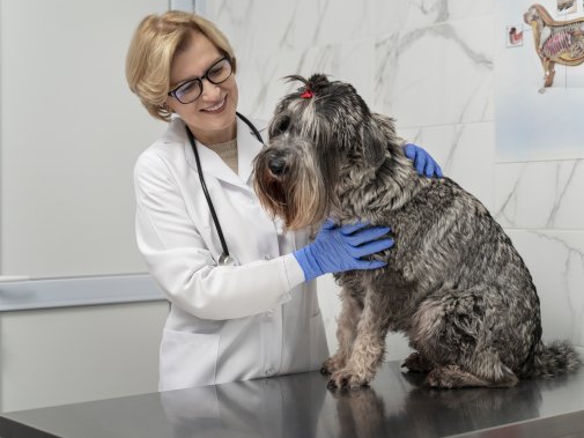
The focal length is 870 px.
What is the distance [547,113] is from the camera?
2.44 m

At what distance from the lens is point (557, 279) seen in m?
2.43

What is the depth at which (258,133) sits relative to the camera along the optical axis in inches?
97.9

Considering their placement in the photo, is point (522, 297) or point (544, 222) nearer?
point (522, 297)

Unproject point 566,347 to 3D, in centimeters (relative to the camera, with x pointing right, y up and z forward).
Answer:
(71, -33, 230)

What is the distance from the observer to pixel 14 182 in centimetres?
328

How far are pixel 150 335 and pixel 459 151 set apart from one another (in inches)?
64.4

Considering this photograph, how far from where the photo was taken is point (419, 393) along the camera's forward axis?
2011 mm

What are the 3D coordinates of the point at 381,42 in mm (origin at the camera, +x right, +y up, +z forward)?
(302, 601, 2971)

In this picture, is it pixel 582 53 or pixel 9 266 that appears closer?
pixel 582 53

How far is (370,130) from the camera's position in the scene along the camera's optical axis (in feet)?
6.10

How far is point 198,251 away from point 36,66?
1.52 metres

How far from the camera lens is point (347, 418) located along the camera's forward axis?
1.77 metres

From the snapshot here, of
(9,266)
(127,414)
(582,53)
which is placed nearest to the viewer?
(127,414)

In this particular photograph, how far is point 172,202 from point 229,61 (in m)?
0.42

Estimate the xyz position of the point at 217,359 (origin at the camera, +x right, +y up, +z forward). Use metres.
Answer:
(-0.20, -0.38, 2.32)

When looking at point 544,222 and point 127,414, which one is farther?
point 544,222

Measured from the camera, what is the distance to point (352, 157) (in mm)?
1893

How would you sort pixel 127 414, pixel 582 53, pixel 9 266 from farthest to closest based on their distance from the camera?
pixel 9 266 → pixel 582 53 → pixel 127 414

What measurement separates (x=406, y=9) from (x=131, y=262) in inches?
60.7

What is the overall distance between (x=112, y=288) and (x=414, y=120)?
4.78 ft

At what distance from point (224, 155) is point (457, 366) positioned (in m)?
0.91

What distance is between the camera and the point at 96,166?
3502 millimetres
